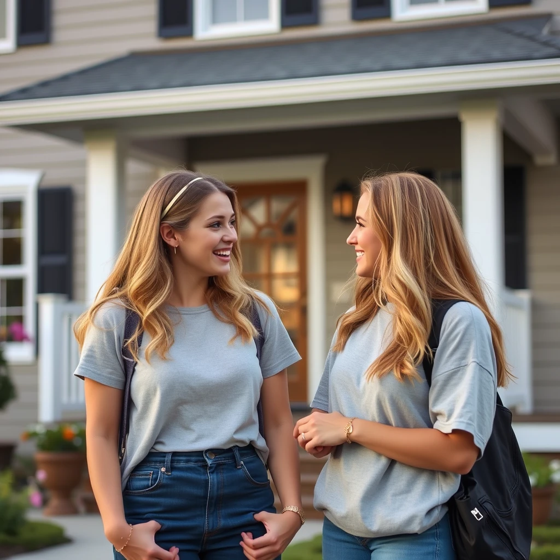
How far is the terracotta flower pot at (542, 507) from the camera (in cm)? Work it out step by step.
Endpoints: (543, 486), (544, 524)
True size ≈ 25.0 cm
Size in the image = √((544 − 543)² + (524 − 486)²) = 38 px
Focal length ≈ 860 px
Distance from the camera = focal length × true size ÷ size in the image = 860 × 25.0 ÷ 38 = 565.8 cm
